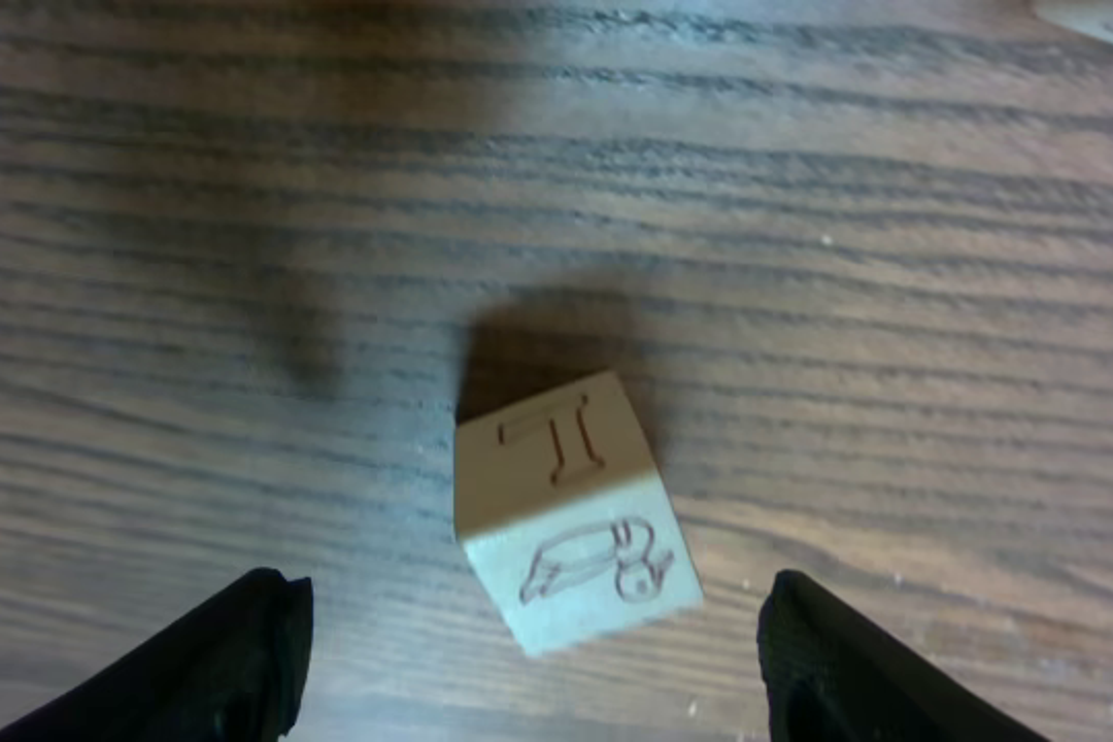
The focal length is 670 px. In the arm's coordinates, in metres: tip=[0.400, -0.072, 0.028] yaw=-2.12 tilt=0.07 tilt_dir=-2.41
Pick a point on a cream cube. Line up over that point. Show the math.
Cream cube: pixel (565, 526)
Where the gripper would land: (501, 573)
Offset right in the picture ~ 0.009 m
Offset up in the picture ~ 0.009 m
Picture right, in the arm's axes = (cos(yaw), sin(yaw)) = (cos(-2.12), sin(-2.12)) = (-0.522, -0.853)
Picture up, in the arm's axes = (-sin(yaw), cos(yaw)) = (0.853, -0.522)
Move = offset right * picture right + offset up * picture up = 0.009 * (-0.522, -0.853) + 0.009 * (0.853, -0.522) = (0.003, -0.012) m
New position = tip + move = (0.400, -0.072) + (0.003, -0.012) = (0.403, -0.084) m
Distance to move = sqrt(0.003**2 + (-0.012)**2) = 0.012 m
Lined up already (within 0.02 m)? 0.012 < 0.02, so yes
